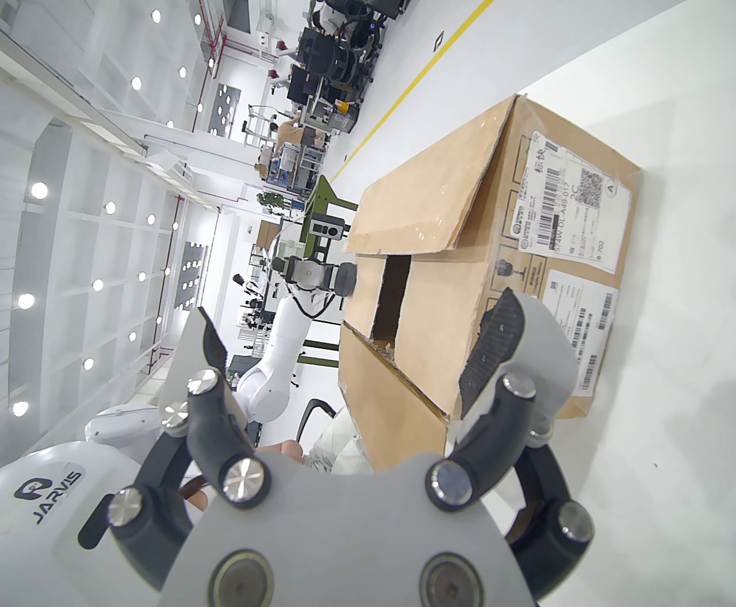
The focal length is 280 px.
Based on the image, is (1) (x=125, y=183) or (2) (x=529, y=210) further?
(1) (x=125, y=183)

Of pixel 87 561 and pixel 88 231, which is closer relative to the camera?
pixel 87 561

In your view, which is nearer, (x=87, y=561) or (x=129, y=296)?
(x=87, y=561)

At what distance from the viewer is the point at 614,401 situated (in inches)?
8.79

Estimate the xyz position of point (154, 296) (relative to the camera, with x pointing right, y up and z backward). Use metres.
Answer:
(-4.872, -0.094, -6.471)

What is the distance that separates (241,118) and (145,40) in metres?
2.109

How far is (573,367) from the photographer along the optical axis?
7.3 cm

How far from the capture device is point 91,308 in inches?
187.03

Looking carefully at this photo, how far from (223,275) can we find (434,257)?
7068 mm

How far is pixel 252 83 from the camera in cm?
598.7

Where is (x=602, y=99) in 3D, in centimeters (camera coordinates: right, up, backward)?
(26.2, 20.6, -26.2)

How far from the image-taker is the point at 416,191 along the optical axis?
0.285 m

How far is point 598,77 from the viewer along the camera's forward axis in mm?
267

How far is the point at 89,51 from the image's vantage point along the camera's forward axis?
3.326 meters

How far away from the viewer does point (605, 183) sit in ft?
0.675

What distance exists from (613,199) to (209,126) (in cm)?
786.6

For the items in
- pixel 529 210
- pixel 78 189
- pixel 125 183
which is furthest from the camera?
pixel 125 183

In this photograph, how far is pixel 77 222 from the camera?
13.719ft

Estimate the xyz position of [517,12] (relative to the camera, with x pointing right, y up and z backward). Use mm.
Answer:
(803, 1401, -1222)

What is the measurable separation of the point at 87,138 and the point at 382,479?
252.48 inches

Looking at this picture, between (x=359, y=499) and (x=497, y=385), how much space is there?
0.044 meters

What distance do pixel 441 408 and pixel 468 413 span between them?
0.141 metres

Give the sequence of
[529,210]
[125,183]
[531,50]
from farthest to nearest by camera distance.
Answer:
[125,183] > [531,50] > [529,210]
